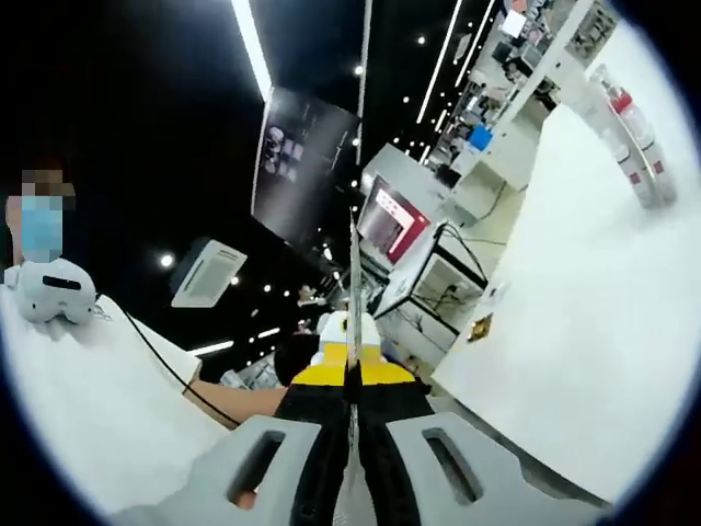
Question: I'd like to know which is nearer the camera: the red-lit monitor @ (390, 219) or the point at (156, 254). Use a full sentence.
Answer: Of the red-lit monitor @ (390, 219) and the point at (156, 254), the camera is closer to the red-lit monitor @ (390, 219).

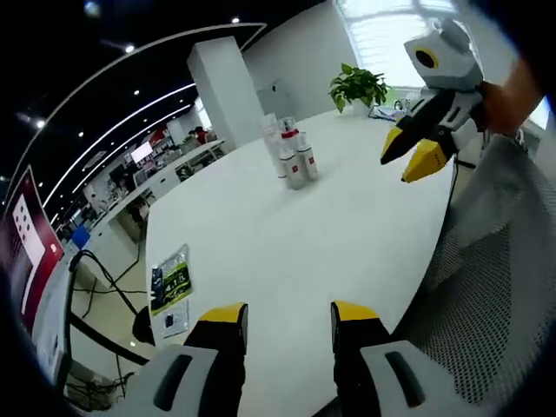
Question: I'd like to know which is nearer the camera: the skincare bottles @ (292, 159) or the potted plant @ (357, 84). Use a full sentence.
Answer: Of the skincare bottles @ (292, 159) and the potted plant @ (357, 84), the camera is closer to the skincare bottles.

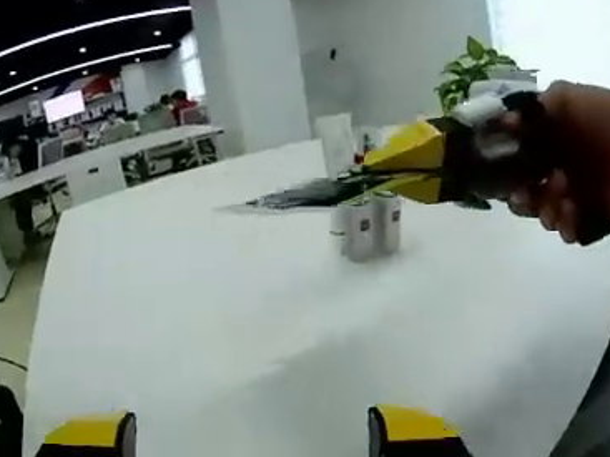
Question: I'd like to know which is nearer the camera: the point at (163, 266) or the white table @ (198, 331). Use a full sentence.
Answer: Of the point at (163, 266) and the white table @ (198, 331), the camera is closer to the white table @ (198, 331).

